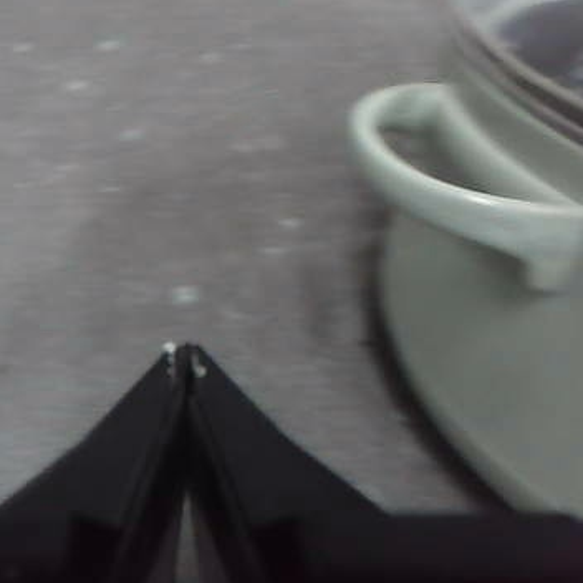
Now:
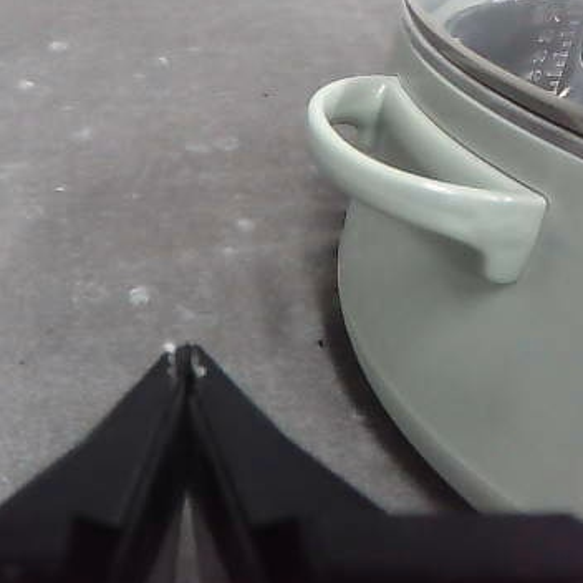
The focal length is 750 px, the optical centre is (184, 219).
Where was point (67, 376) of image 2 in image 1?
[115, 377]
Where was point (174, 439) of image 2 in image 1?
on the gripper
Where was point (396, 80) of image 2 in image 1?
[445, 88]
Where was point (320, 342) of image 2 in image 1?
[362, 341]
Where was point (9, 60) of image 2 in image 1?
[60, 61]
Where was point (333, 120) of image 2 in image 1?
[378, 127]
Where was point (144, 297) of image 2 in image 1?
[190, 297]
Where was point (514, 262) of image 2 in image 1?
[557, 272]
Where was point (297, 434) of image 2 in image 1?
[342, 438]
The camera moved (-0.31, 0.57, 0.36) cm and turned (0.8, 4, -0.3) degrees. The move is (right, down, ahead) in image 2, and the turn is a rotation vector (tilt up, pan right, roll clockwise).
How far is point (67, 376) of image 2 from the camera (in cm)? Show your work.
In image 1: (115, 377)
Lens distortion: small
Corrected for the turn = (115, 377) rotated by (-0.8, -4, 0.3) degrees = (61, 389)
Disparity in y = 389 − 376 = 13 px
Pixels from centre = 389 − 219 = 170 px
Depth = (focal length × move down − pixels from centre × move ahead) / disparity = (750 × 0.57 − 170 × 0.36) / 13 = (427.5 − 61.2) / 13 = 366.3 / 13 = 28.2 cm
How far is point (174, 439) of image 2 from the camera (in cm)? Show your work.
In image 1: it moves with the camera, so can't triangulate
Depth ≈ 10.9 cm
